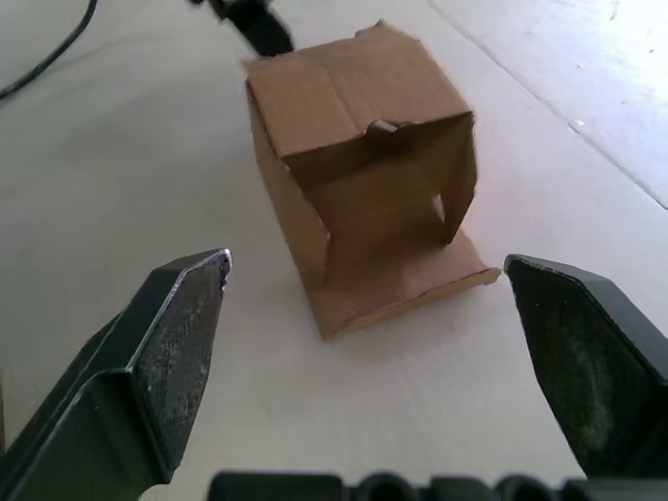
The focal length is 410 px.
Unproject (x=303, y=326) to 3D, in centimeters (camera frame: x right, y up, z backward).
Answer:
(-1.3, -3.8, -19.9)

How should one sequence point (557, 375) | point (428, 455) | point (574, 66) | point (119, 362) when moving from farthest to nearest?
point (574, 66), point (428, 455), point (557, 375), point (119, 362)

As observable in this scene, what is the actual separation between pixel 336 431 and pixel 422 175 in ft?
0.50

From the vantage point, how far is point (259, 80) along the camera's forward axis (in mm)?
207

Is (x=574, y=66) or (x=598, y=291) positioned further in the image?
(x=574, y=66)

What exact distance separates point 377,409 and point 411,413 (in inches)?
0.58

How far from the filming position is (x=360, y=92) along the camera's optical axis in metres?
0.20

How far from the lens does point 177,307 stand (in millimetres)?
72

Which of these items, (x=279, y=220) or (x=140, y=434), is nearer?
(x=140, y=434)

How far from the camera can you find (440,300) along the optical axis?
0.21 meters

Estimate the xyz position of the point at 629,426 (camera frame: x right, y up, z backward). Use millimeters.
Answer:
(46, -27, -61)

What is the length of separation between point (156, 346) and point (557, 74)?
35.0 cm

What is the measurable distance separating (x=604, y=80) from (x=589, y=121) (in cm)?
5.2

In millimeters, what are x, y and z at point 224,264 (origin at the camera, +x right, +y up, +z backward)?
(-27, -4, -105)

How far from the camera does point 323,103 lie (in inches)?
7.72

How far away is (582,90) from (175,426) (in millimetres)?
345

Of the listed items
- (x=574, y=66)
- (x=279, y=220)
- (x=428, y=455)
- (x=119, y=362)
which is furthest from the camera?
(x=574, y=66)

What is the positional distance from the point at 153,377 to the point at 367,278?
15.9 centimetres

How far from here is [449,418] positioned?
0.568ft

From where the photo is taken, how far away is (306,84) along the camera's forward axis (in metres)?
0.20

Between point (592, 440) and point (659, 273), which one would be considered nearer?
point (592, 440)

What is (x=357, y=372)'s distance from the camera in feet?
0.61

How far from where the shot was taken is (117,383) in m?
0.06
